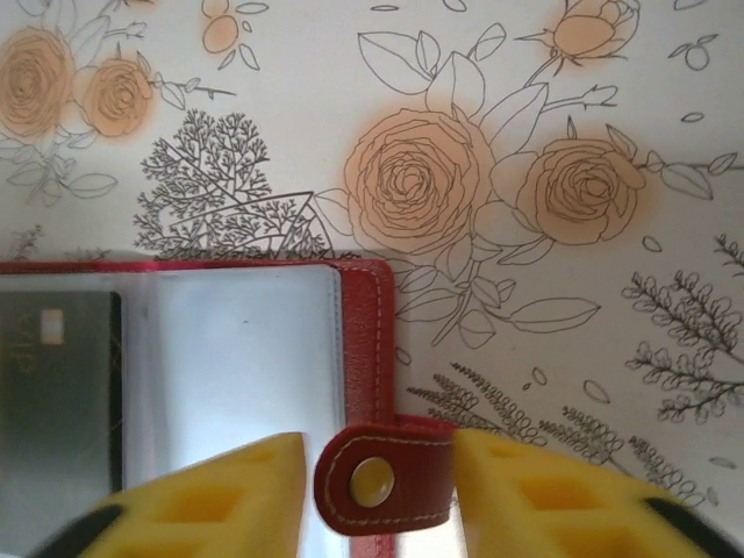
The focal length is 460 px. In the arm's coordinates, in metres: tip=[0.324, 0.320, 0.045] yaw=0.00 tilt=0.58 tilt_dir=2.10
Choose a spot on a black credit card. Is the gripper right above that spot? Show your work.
Black credit card: pixel (61, 337)
Spot straight below the gripper: (381, 451)
Gap right in the image ≈ -0.109 m
Gap up in the image ≈ 0.021 m
Image right, in the arm's axes = (cos(yaw), sin(yaw)) = (cos(0.00), sin(0.00)) = (1.000, 0.000)
Image up, in the arm's axes = (-sin(yaw), cos(yaw)) = (0.000, 1.000)
Move = gap right · image right + gap up · image up = -0.109 · (1.000, 0.000) + 0.021 · (0.000, 1.000) = (-0.109, 0.021) m
Goal = tip + move = (0.324, 0.320) + (-0.109, 0.021) = (0.215, 0.341) m
Length of the move = √((-0.109)² + 0.021²) = 0.111 m
Lined up (within 0.02 m)? 0.111 ≥ 0.02, so no
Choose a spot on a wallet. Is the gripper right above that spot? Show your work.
Wallet: pixel (207, 357)
Spot straight below the gripper: (381, 451)
Gap right in the image ≈ -0.062 m
Gap up in the image ≈ 0.015 m
Image right, in the arm's axes = (cos(yaw), sin(yaw)) = (cos(0.00), sin(0.00)) = (1.000, 0.000)
Image up, in the arm's axes = (-sin(yaw), cos(yaw)) = (0.000, 1.000)
Move = gap right · image right + gap up · image up = -0.062 · (1.000, 0.000) + 0.015 · (0.000, 1.000) = (-0.062, 0.015) m
Goal = tip + move = (0.324, 0.320) + (-0.062, 0.015) = (0.262, 0.335) m
Length of the move = √((-0.062)² + 0.015²) = 0.064 m
Lined up (within 0.02 m)? 0.064 ≥ 0.02, so no
